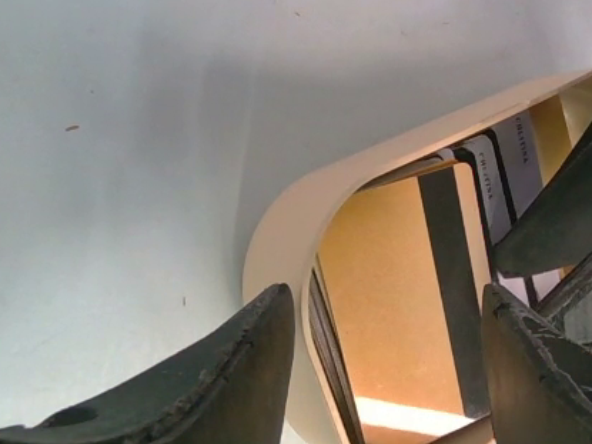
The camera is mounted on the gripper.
Operator: Need the closer of point column 194, row 407 and point column 87, row 139 to the camera. Tell me briefly.
Robot: Should be point column 194, row 407.
Operator: Need the closer of point column 200, row 24 and point column 6, row 69 to the camera. Tell me briefly.
Robot: Should be point column 6, row 69.
Operator: Need the closer of point column 517, row 390 and point column 33, row 231 to the camera. Tell me briefly.
Robot: Should be point column 517, row 390.
Operator: Using depth, how far is point column 87, row 139 from point column 328, row 287? [mm] Tell me briefly.
Robot: 75 millimetres or so.
Operator: If I'm looking through this camera, how far away is point column 328, row 287? [mm] Tell me briefly.
Robot: Looks like 176 millimetres.
